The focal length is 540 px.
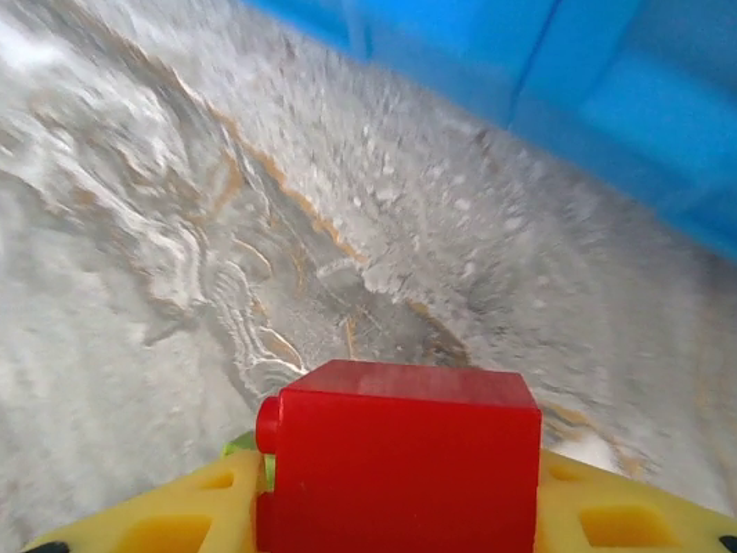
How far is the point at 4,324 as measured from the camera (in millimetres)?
176

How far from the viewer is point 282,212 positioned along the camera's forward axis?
16.6cm

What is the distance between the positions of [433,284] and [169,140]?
0.314 ft

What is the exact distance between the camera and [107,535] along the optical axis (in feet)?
0.217

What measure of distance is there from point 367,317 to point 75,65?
0.422 feet

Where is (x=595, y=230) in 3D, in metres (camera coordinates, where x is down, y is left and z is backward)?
(-0.013, -0.065, -0.152)

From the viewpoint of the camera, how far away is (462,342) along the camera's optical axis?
0.509ft

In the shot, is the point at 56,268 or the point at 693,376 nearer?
the point at 693,376

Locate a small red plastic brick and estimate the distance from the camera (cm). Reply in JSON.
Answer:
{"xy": [404, 477], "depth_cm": 7.2}

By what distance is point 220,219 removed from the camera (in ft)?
0.554

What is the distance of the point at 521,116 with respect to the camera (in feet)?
0.397

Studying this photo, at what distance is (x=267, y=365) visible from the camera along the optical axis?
0.163 metres

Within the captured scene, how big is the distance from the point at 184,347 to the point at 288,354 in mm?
33

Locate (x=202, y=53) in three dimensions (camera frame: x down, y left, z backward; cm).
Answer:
(-7.2, 5.3, -17.4)

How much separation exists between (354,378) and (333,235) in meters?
0.082

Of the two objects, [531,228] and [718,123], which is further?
[531,228]

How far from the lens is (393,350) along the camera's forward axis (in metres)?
0.158

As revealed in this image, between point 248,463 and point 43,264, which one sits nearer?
point 248,463
